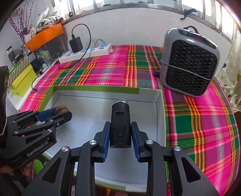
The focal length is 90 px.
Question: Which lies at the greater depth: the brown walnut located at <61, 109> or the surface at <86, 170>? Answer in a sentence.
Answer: That's the brown walnut located at <61, 109>.

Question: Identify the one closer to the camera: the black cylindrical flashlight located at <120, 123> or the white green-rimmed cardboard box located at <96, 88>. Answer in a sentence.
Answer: Pretty sure it's the black cylindrical flashlight.

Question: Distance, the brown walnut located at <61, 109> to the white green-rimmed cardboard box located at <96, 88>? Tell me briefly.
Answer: Around 7.7 centimeters, point to point.

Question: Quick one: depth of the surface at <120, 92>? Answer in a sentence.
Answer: The camera is 16.3 centimeters from the surface at <120, 92>.

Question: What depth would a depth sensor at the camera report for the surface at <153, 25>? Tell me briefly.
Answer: 29.9 centimeters from the camera.

